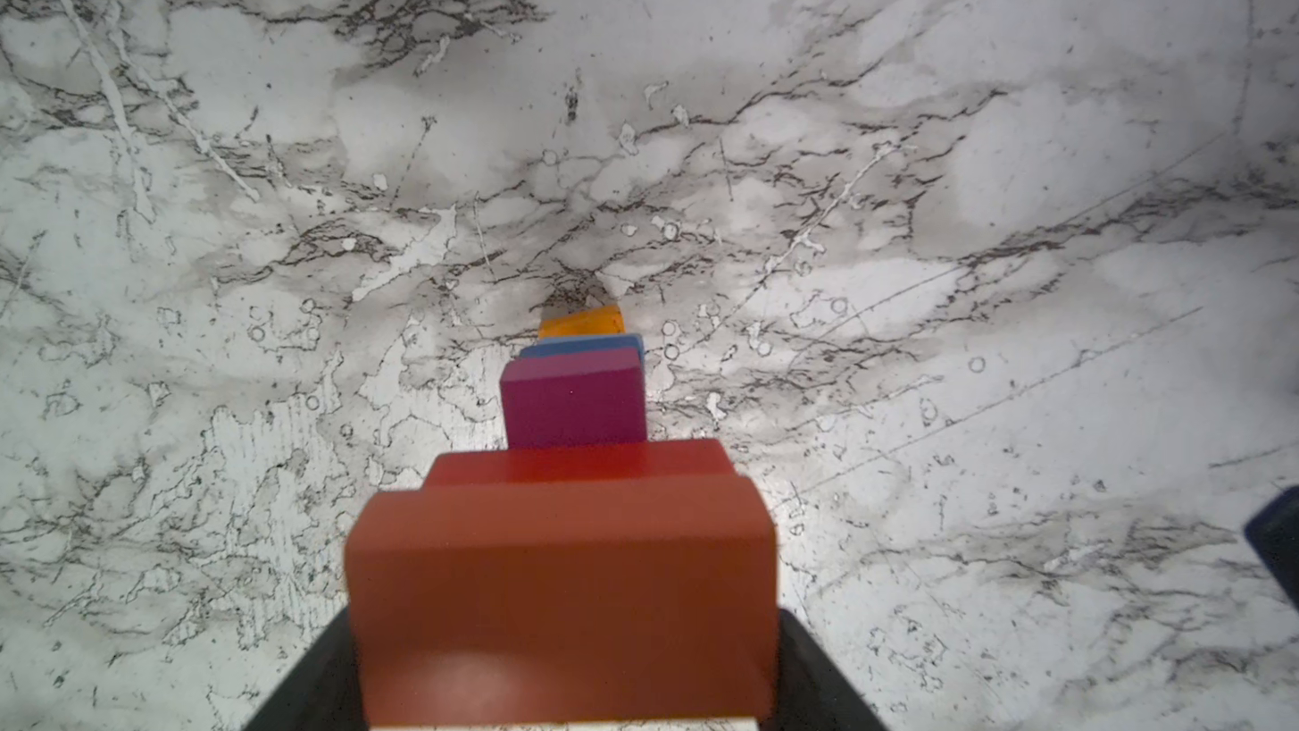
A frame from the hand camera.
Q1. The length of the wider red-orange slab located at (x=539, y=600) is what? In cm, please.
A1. 5.9 centimeters

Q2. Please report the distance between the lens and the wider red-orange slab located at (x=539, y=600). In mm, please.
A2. 82 millimeters

